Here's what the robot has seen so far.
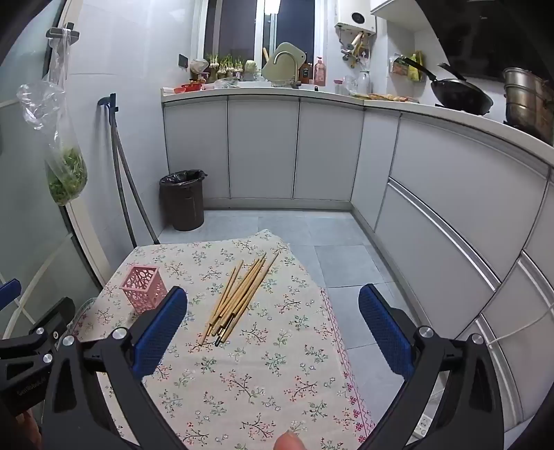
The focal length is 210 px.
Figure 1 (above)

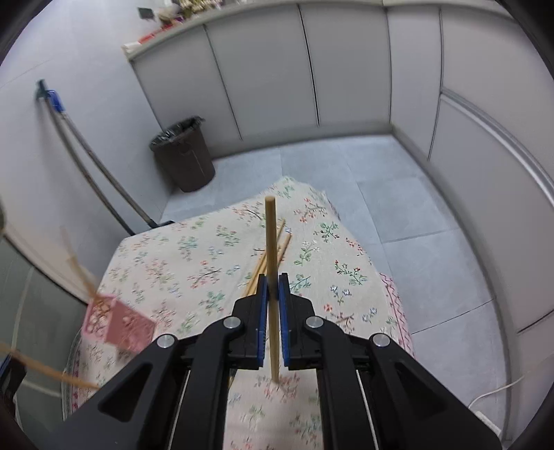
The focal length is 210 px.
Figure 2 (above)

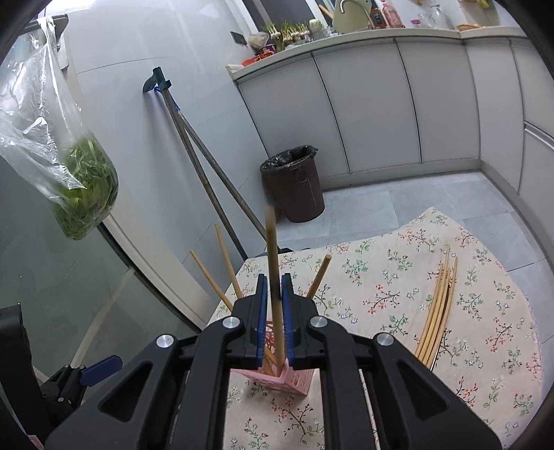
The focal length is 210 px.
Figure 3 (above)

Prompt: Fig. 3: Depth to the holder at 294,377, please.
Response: Approximately 189 millimetres

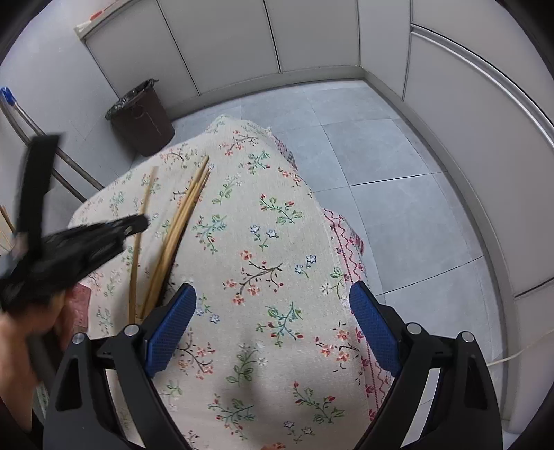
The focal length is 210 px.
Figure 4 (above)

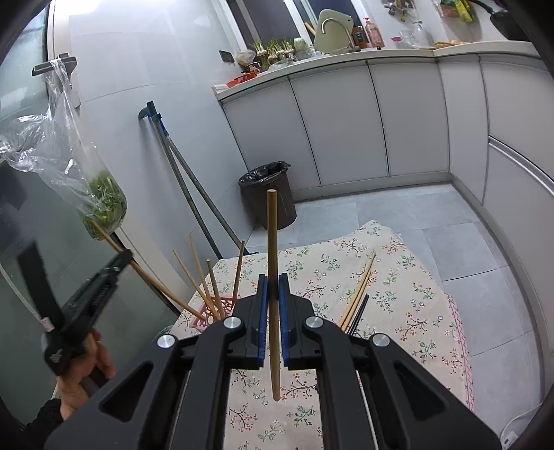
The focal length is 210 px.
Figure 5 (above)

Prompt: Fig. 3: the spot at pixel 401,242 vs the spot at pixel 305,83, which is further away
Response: The spot at pixel 305,83

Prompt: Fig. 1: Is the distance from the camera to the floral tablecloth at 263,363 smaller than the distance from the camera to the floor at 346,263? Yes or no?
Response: Yes

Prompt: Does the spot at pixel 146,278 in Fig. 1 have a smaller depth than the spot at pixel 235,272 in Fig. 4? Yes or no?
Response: No

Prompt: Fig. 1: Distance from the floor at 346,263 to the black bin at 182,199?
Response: Approximately 909 millimetres

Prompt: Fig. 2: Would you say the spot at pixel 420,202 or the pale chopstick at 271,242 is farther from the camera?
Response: The spot at pixel 420,202

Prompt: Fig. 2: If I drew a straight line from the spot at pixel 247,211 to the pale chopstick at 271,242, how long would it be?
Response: Approximately 294 millimetres

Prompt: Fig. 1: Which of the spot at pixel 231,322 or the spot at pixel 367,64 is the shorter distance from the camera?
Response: The spot at pixel 231,322

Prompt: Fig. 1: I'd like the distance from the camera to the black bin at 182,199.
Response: Approximately 1070 millimetres

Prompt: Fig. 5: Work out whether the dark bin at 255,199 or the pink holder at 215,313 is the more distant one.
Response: The dark bin

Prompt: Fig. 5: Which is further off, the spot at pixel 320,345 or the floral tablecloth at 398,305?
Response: The floral tablecloth at 398,305

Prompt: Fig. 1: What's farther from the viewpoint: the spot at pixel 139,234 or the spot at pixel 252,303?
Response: The spot at pixel 139,234

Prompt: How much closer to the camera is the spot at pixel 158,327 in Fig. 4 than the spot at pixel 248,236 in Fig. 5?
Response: 1098 millimetres

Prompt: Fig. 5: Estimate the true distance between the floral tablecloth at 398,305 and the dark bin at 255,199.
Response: Approximately 862 millimetres

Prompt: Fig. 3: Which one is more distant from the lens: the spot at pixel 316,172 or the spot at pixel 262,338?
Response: The spot at pixel 316,172

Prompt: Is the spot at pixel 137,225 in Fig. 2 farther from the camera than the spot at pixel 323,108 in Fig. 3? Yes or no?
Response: No

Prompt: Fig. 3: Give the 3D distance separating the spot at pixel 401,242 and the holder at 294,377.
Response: Approximately 291 millimetres

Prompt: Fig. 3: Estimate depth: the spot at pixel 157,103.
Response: Approximately 474 millimetres

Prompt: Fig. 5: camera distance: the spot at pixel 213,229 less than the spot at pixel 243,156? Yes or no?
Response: Yes

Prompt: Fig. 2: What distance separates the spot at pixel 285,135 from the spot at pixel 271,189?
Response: Approximately 691 millimetres

